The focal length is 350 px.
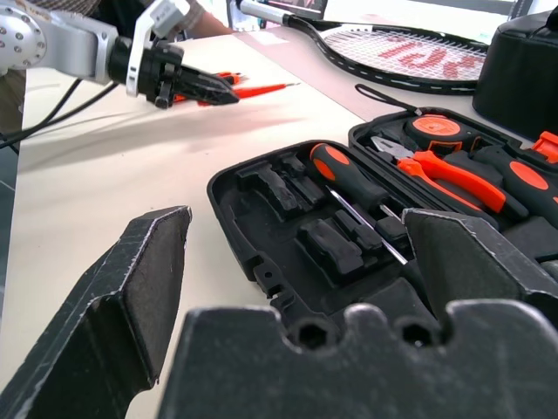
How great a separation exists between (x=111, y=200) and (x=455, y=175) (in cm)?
30.8

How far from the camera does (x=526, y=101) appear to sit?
1.241 feet

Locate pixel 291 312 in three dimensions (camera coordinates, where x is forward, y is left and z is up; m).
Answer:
(0.196, -0.009, -0.059)

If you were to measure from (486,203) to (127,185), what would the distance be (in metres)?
0.32

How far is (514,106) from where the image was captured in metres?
0.39

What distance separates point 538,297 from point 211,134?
385mm

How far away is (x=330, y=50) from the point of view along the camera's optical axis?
58.3cm

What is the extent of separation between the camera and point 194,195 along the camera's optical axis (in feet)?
1.06

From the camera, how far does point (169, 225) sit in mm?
85

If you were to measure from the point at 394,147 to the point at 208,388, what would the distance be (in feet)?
1.08

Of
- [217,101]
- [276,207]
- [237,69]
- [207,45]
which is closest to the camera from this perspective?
[276,207]

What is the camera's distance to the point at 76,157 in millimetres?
374

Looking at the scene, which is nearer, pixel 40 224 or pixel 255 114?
pixel 40 224

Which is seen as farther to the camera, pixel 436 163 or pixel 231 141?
pixel 231 141

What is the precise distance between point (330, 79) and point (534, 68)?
0.27 metres

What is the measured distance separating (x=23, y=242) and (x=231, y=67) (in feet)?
1.44

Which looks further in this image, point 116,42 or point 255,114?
point 255,114

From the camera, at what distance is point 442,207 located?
25.8 centimetres

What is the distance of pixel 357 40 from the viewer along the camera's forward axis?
68.4cm

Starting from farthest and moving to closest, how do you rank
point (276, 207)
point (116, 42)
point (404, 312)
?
point (116, 42) → point (276, 207) → point (404, 312)

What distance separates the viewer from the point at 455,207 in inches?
10.05

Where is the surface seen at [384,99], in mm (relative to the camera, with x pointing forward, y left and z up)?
(475, -151, 150)

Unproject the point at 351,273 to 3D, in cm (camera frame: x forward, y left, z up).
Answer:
(22.8, -5.0, -4.3)
